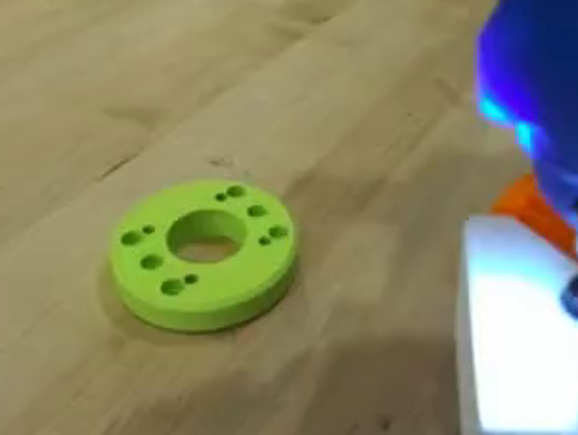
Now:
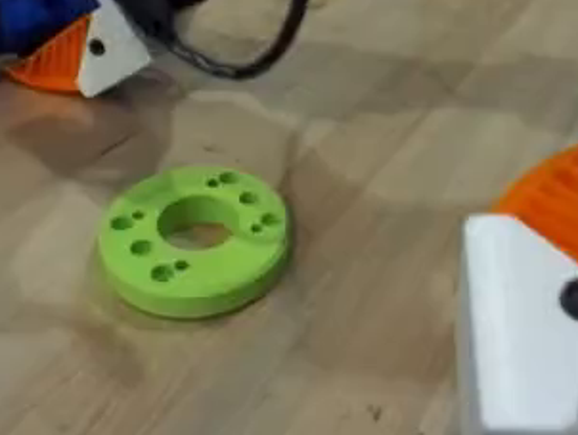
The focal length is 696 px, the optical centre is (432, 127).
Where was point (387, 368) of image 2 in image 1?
[396, 378]
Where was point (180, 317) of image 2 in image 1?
[191, 330]
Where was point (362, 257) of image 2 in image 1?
[370, 267]
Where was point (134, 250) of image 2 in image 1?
[145, 264]
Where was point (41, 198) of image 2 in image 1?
[53, 214]
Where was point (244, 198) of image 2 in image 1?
[252, 211]
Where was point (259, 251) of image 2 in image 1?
[268, 263]
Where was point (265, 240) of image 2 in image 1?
[273, 252]
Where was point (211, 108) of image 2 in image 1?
[219, 122]
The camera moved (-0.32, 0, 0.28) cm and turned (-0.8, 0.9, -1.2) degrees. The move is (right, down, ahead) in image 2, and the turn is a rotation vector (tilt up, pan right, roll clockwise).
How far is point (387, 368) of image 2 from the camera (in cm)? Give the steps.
Match in image 1: (396, 378)
Lens distortion: small
Without the rotation = (396, 378) rotated by (0.8, -0.9, 1.2) degrees = (380, 366)
Parallax in x = 380 - 387 = -7 px, too small to triangulate
Depth by eye ≈ 34.0 cm
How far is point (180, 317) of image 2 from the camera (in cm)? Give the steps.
Match in image 1: (191, 330)
Lens distortion: small
Without the rotation = (191, 330) rotated by (0.8, -0.9, 1.2) degrees = (176, 315)
Parallax in x = 176 - 180 = -4 px, too small to triangulate
Depth by eye ≈ 33.5 cm
